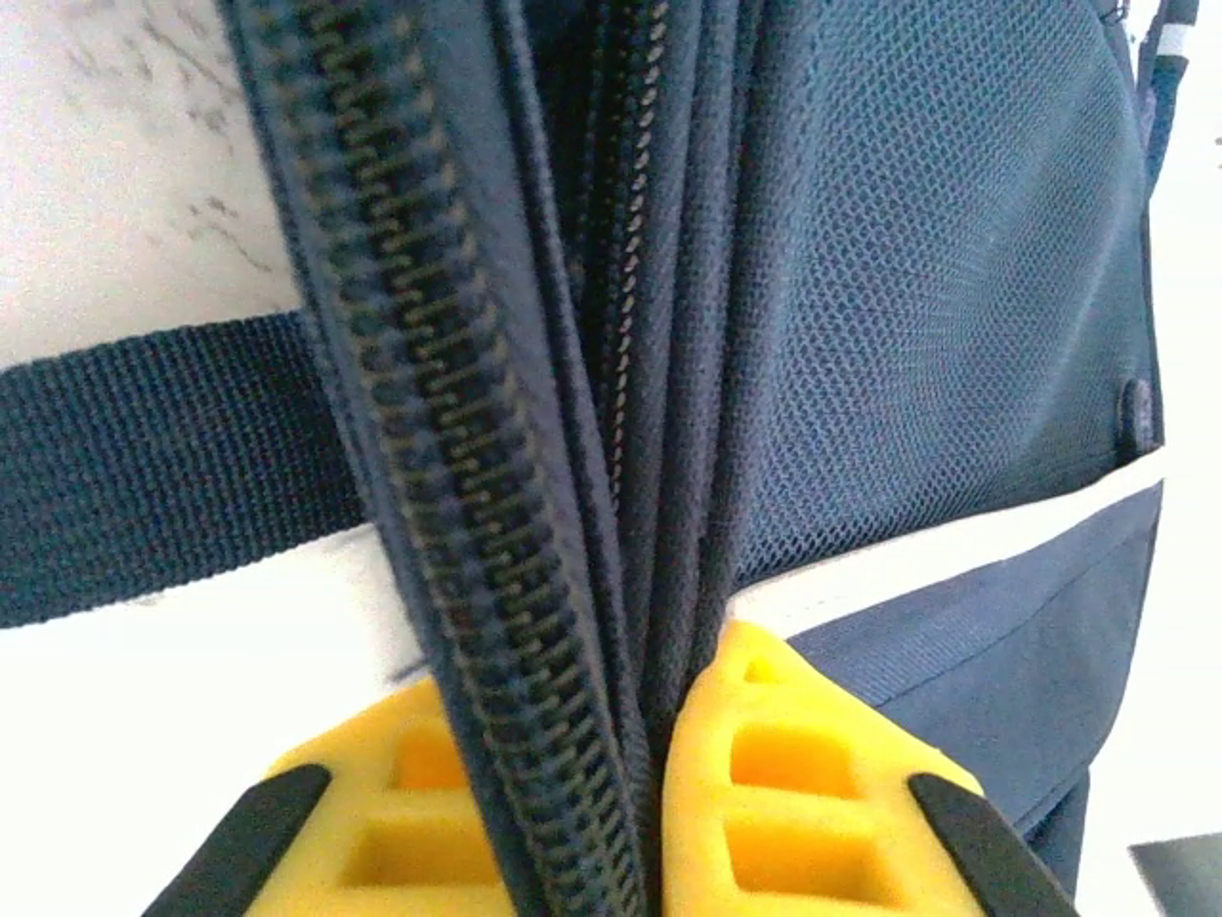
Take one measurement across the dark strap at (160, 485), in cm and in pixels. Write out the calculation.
True span ~ 3.1 cm
Edge pixels: (122, 341), (185, 581)
Apparent span = sqrt((185 - 122)**2 + (581 - 341)**2) = 248 px
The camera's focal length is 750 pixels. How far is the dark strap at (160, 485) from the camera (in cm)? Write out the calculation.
Distance from the camera = focal length * true span / apparent span = 750 * 3.1 / 248 = 9.4 cm
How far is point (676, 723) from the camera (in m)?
0.072
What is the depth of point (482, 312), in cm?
4.9
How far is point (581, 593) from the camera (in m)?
0.059
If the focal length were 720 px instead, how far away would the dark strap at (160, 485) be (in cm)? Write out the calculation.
Distance from the camera = focal length * true span / apparent span = 720 * 3.1 / 248 = 9.0 cm
